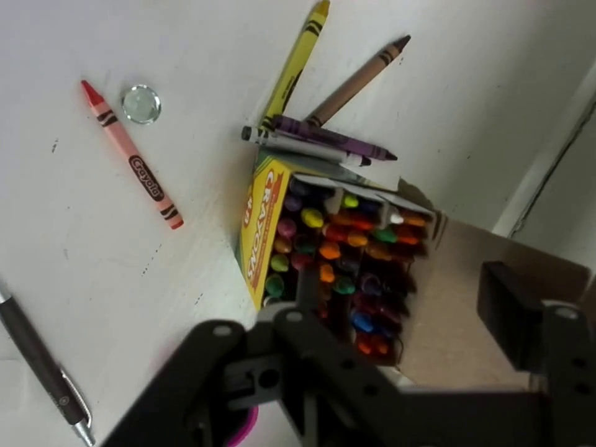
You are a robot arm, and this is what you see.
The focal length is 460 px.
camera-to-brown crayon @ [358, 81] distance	27.7 centimetres
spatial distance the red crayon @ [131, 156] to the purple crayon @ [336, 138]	11.7 centimetres
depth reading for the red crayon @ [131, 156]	25.5 centimetres
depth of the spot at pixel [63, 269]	26.9 centimetres
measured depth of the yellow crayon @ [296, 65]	26.3 centimetres
